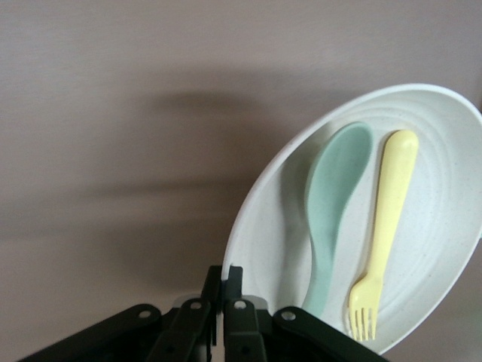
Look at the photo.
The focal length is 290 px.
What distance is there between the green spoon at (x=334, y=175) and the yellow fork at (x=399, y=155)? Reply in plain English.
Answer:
As the crow flies, the green spoon at (x=334, y=175) to the yellow fork at (x=399, y=155) is 5 cm.
